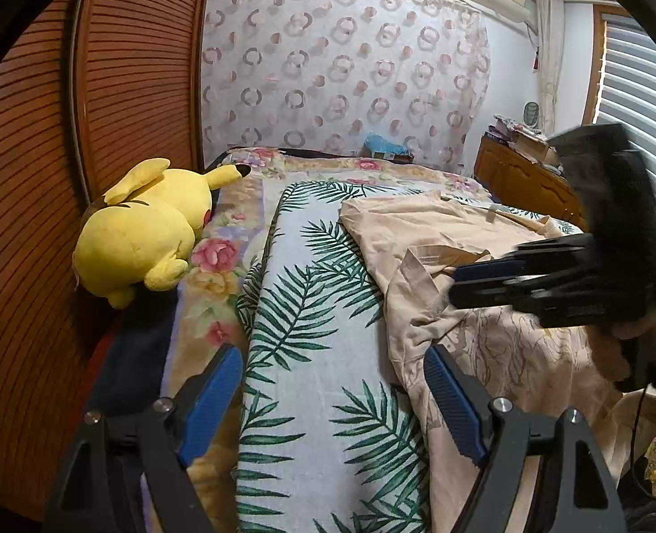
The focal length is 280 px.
- Estimate the camera's range to the spot at pixel (x=318, y=98). Use metres.
= 1.751
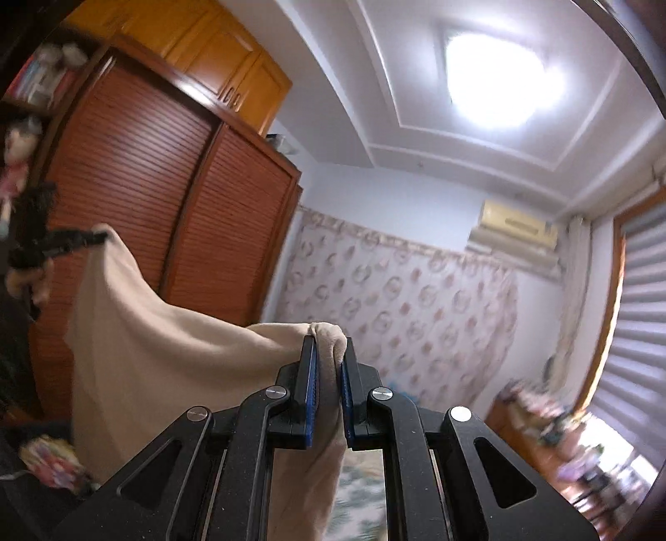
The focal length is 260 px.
- Estimate the camera's range to the spot at pixel (x=492, y=236). Use metres.
= 1.802
